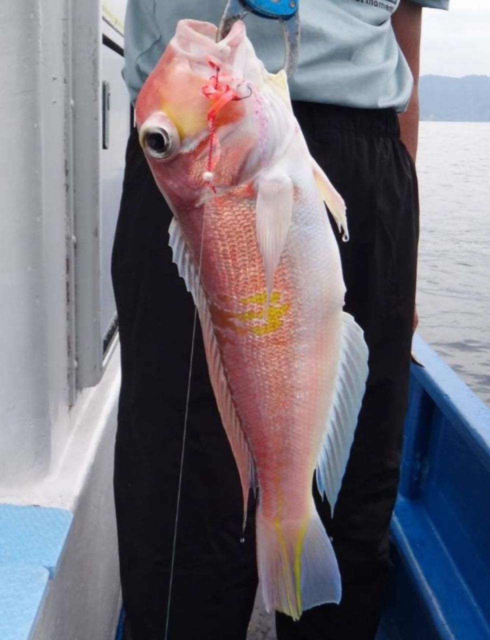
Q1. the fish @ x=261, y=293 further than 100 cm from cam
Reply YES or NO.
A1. NO.

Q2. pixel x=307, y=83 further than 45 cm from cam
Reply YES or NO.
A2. YES.

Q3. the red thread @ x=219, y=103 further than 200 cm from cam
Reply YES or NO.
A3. NO.

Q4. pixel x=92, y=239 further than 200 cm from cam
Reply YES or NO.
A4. NO.

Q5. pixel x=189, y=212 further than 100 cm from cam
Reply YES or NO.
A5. NO.

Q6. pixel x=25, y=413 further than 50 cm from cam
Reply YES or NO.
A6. YES.

